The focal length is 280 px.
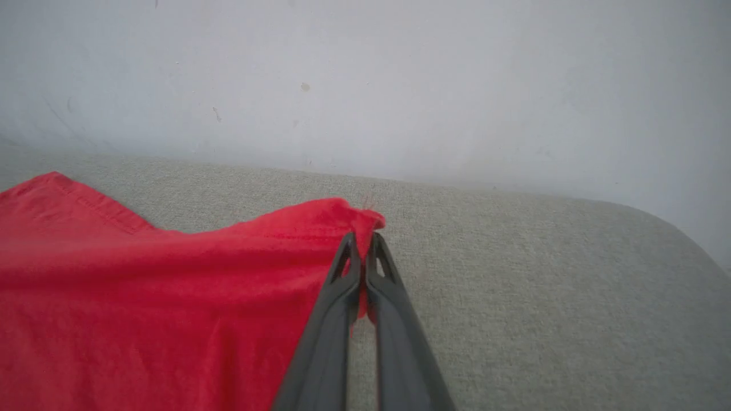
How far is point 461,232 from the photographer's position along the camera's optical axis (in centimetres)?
25.9

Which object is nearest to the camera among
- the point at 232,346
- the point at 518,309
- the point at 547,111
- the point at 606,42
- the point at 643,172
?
the point at 232,346

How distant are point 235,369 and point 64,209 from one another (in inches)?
8.91

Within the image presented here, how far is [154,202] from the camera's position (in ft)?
0.841

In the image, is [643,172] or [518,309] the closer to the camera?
[518,309]

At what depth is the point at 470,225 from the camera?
0.268 meters

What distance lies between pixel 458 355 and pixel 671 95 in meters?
0.381

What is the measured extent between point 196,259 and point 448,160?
1.029ft

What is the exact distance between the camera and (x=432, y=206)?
0.287 meters

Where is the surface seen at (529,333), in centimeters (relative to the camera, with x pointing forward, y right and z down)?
(18.6, 11.1, 8.7)

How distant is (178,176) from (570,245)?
0.393 metres

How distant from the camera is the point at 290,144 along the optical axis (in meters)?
0.390

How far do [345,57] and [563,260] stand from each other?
293 mm

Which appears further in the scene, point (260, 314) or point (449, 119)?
point (449, 119)

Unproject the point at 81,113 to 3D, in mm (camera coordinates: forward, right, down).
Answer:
(387, -402, -129)

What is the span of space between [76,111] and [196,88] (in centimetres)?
20.6

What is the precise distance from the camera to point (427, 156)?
38.3 centimetres

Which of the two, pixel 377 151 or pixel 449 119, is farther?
pixel 377 151

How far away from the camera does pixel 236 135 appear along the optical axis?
389mm

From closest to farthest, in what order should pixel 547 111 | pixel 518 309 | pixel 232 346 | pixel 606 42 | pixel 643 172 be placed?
pixel 232 346
pixel 518 309
pixel 606 42
pixel 547 111
pixel 643 172

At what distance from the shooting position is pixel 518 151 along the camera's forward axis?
0.366m

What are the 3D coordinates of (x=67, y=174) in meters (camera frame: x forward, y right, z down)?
(0.274, -0.300, -0.030)

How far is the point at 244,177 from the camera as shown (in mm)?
305
